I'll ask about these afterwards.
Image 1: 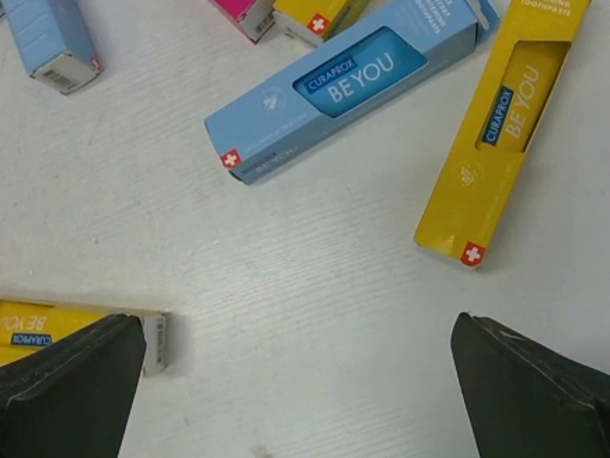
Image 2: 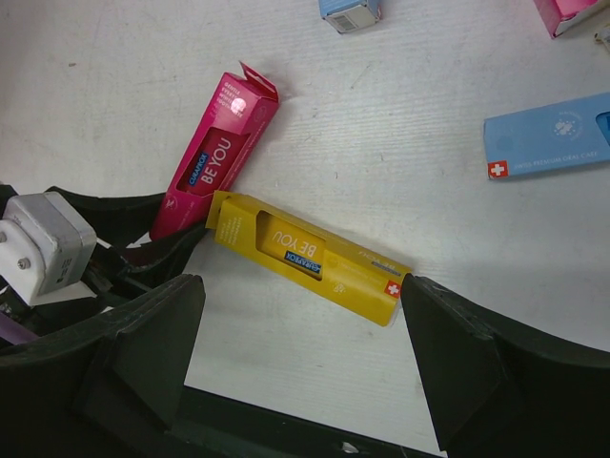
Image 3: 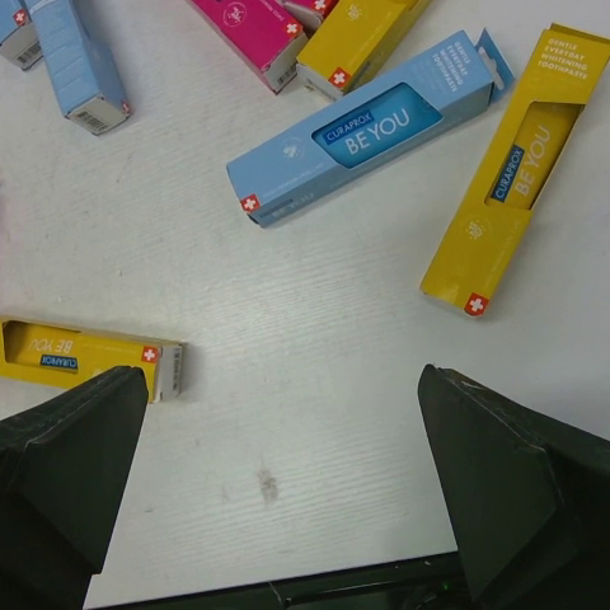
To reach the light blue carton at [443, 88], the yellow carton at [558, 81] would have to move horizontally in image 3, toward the left.
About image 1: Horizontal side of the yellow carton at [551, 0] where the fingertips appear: left
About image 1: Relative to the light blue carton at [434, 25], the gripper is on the left.
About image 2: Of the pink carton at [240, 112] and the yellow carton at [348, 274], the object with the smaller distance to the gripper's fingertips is the yellow carton.
